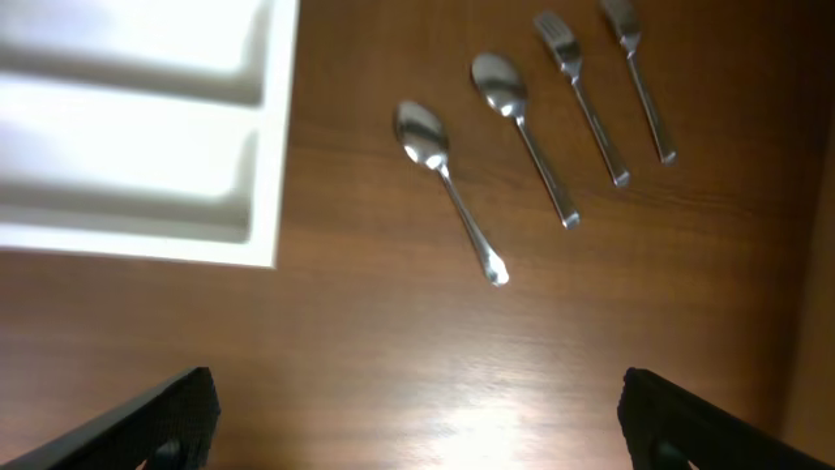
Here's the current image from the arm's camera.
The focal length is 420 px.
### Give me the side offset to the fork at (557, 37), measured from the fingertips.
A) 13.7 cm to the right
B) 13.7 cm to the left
A

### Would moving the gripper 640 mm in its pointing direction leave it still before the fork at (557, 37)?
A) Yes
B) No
B

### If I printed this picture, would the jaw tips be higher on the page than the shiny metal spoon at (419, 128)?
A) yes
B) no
B

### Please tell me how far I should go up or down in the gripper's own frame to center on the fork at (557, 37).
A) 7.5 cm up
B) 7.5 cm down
A

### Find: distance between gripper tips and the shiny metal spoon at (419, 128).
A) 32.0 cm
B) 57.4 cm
A

